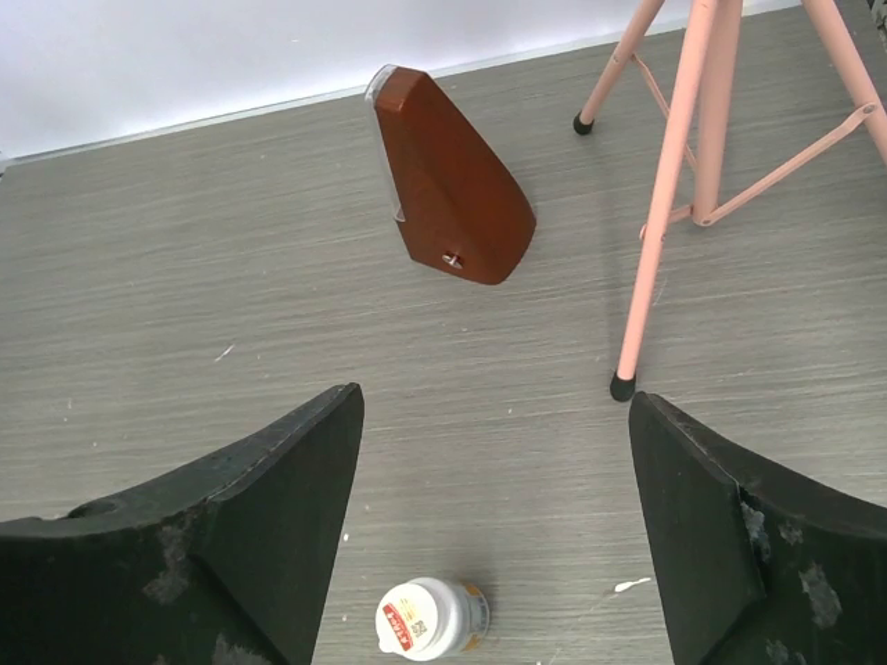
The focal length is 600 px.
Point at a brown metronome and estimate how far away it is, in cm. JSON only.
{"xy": [463, 215], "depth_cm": 49.1}
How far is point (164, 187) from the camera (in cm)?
73.6
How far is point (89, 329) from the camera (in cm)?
67.0
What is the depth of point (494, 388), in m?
0.526
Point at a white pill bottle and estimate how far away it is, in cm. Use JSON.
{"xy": [431, 610], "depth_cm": 36.3}
